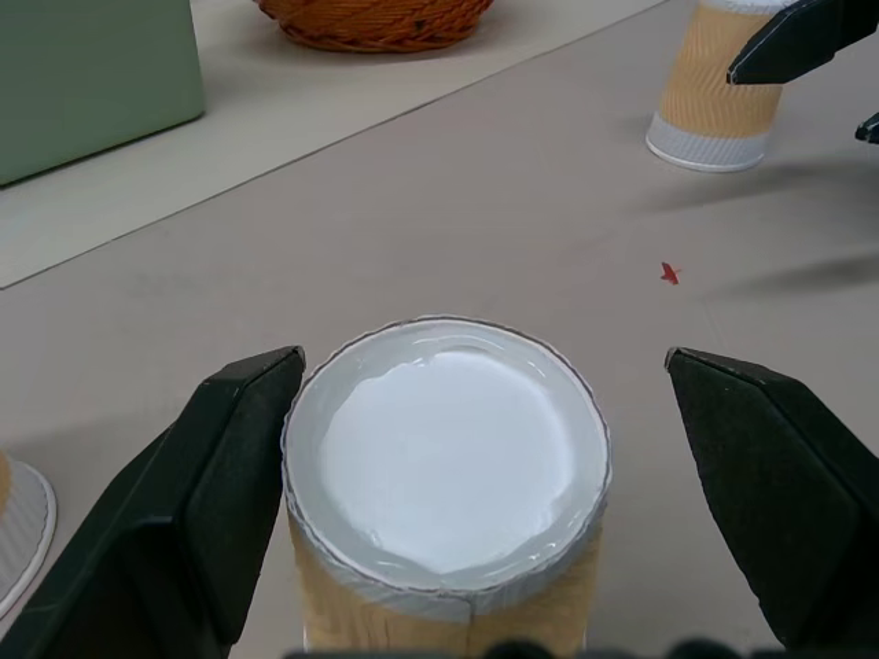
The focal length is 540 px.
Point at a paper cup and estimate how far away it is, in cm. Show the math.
Position in the image: (447, 452)
Endpoints: (284, 486), (606, 486)
Span in the image = 606 - 284 = 322 px
True span ≈ 4.4 cm
Distance = focal length · true span / span in the image = 540 · 4.4 / 322 = 7.4 cm
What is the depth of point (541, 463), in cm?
7.7
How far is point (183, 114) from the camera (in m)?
0.35
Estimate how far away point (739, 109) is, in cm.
27.8
